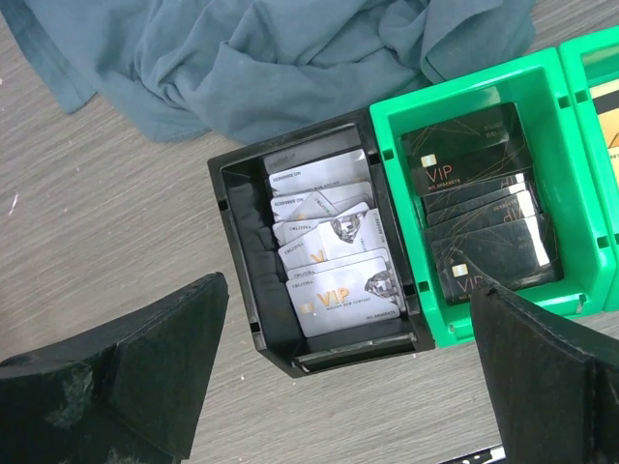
Query: How much does the wrist need to advance for the fingertips to be even with the thin glossy silvery credit card at pixel (346, 297)? Use a full sentence.
Result: Projected onto the approach axis, the distance from the fingertips to the thin glossy silvery credit card at pixel (346, 297) comes to 103 mm.
